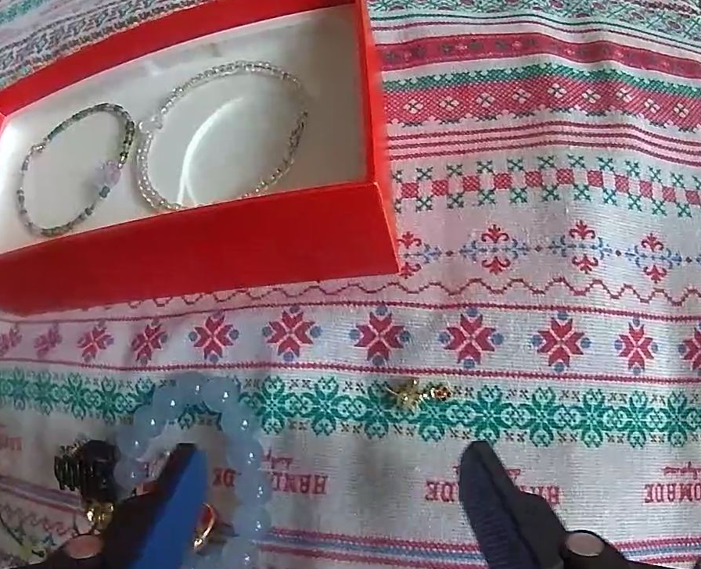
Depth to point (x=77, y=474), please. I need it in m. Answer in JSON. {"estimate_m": 0.150}
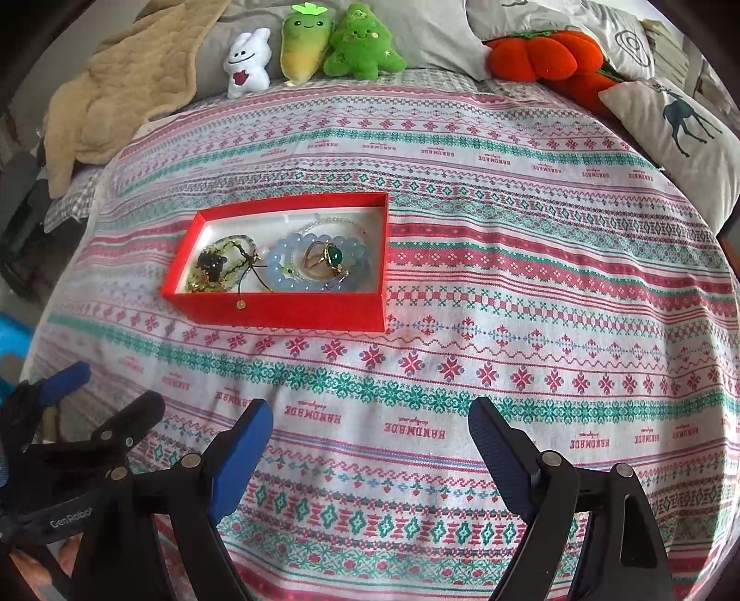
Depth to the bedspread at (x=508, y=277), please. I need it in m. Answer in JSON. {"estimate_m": 0.220}
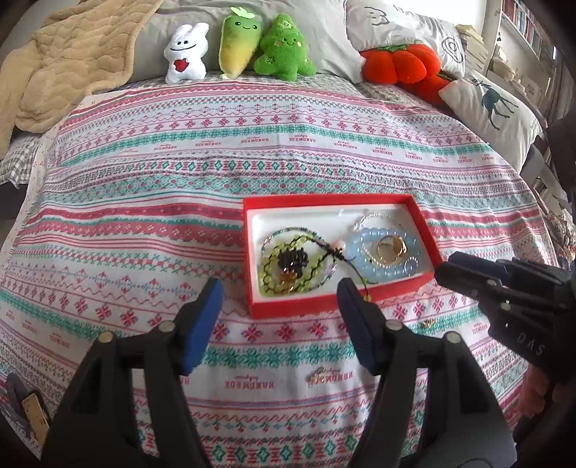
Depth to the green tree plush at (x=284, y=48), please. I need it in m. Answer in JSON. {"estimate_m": 0.420}
